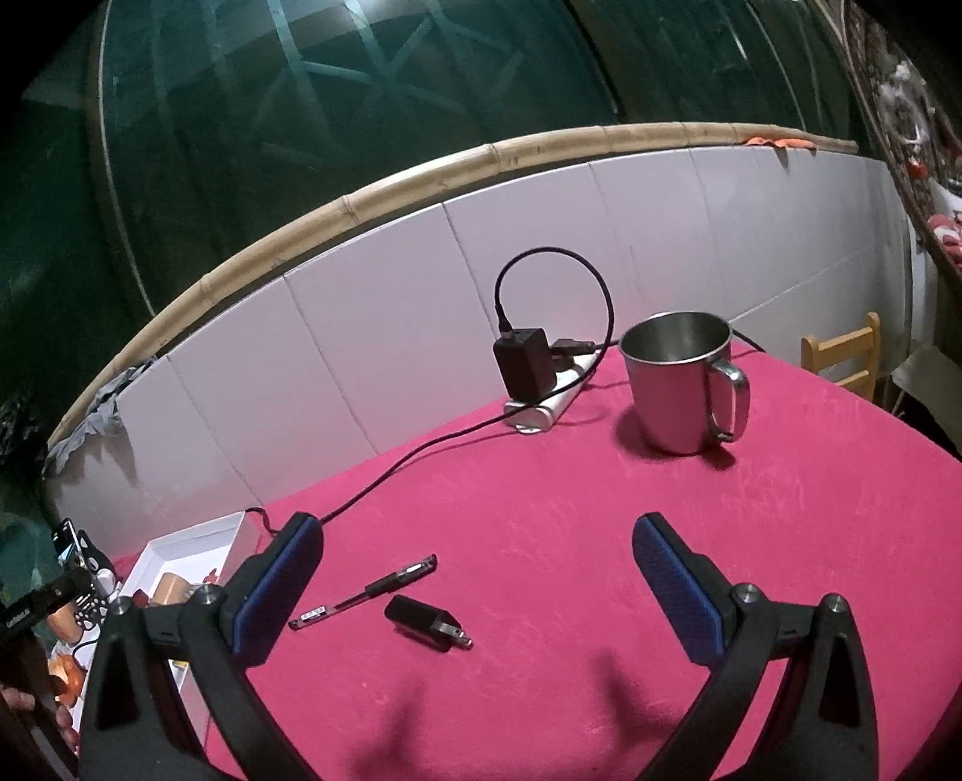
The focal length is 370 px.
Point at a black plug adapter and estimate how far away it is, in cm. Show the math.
Location: (522, 354)
Opposite edges: (514, 329), (539, 401)
Apparent size = √((539 - 514)² + (401 - 329)²) = 76 px
Actual size ≈ 7.4 cm
Depth = focal length · actual size / apparent size = 370 · 7.4 / 76 = 36.0 cm
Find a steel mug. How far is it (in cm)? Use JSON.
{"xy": [692, 397], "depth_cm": 23.5}
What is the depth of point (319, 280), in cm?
36.8
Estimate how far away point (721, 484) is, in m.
0.223
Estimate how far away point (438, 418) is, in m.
0.459
